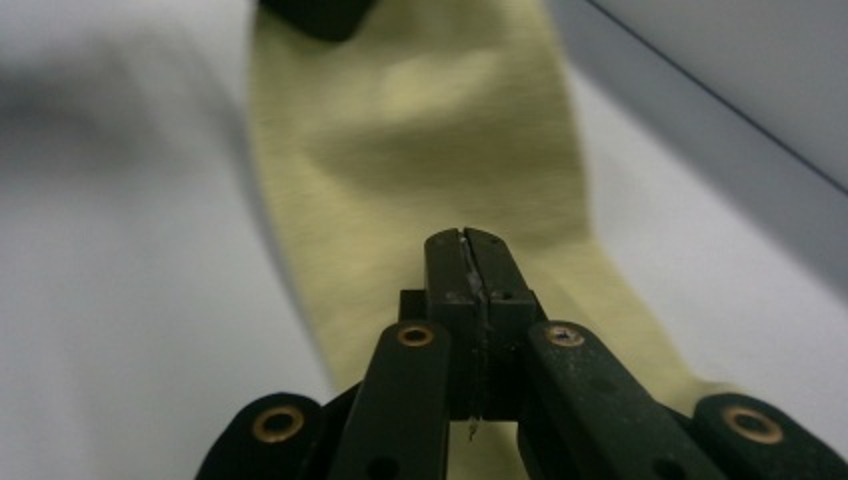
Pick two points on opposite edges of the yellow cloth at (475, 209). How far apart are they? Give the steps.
Physical size ≈ 8.1 cm
Edge pixels: (298, 285), (578, 165)
Apparent size = sqrt((578 - 298)^2 + (285 - 165)^2) = 305 px
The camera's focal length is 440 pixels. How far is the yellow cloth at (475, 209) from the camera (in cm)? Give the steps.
Distance from the camera = focal length * physical size / apparent size = 440 * 8.1 / 305 = 11.7 cm
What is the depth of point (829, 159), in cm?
12.4
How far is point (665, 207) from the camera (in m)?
0.13
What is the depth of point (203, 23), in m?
0.18
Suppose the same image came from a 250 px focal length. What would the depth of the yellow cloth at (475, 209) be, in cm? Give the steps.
Distance from the camera = focal length * physical size / apparent size = 250 * 8.1 / 305 = 6.6 cm
